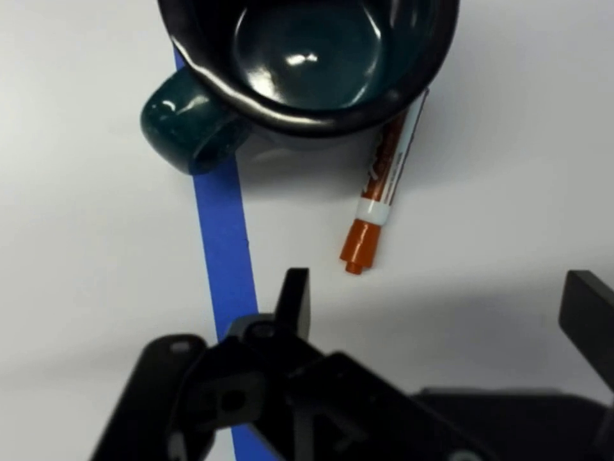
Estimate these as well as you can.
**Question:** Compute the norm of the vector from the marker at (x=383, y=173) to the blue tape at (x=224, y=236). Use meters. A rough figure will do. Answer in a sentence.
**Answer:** The blue tape at (x=224, y=236) lies at a distance from the marker at (x=383, y=173) of about 0.09 meters.

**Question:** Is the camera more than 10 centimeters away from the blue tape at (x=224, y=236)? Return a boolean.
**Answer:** true

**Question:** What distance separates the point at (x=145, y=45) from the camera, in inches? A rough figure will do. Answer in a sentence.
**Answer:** The z-distance from the camera to the point at (x=145, y=45) is 10 inches.

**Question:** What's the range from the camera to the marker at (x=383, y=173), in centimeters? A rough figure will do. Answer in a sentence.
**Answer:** The marker at (x=383, y=173) lies at roughly 24 centimeters from the camera.

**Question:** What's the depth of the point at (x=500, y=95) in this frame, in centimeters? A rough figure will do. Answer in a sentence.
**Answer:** From the viewpoint of this photo, the point at (x=500, y=95) is 25 centimeters away.

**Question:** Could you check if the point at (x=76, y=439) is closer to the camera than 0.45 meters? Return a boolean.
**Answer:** true

